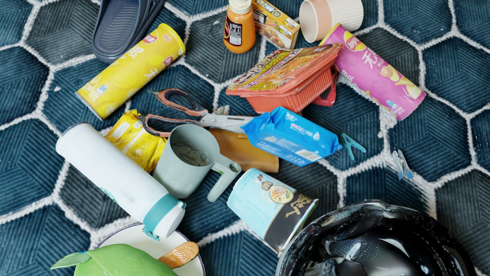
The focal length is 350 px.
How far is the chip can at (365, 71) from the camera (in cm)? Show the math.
Opposite edges: (325, 35), (415, 108)
Actual size across the line of sight ≈ 22.1 cm
Apparent size = √((415 − 325)² + (108 − 35)²) = 116 px
Distance = focal length × actual size ÷ apparent size = 350 × 22.1 ÷ 116 = 66.7 cm
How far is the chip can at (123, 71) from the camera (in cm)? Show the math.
Opposite edges: (88, 107), (178, 34)
Actual size across the line of sight ≈ 22.0 cm
Apparent size = √((178 − 88)² + (107 − 34)²) = 116 px
Distance = focal length × actual size ÷ apparent size = 350 × 22.0 ÷ 116 = 66.4 cm
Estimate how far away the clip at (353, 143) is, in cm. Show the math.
Opposite edges: (340, 136), (354, 157)
Actual size across the line of sight ≈ 4.7 cm
Apparent size = √((354 − 340)² + (157 − 136)²) = 25 px
Distance = focal length × actual size ÷ apparent size = 350 × 4.7 ÷ 25 = 65.8 cm
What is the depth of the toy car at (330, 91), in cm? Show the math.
Opposite edges: (336, 69), (317, 104)
Actual size across the line of sight ≈ 8.1 cm
Apparent size = √((336 − 317)² + (104 − 69)²) = 40 px
Distance = focal length × actual size ÷ apparent size = 350 × 8.1 ÷ 40 = 70.9 cm
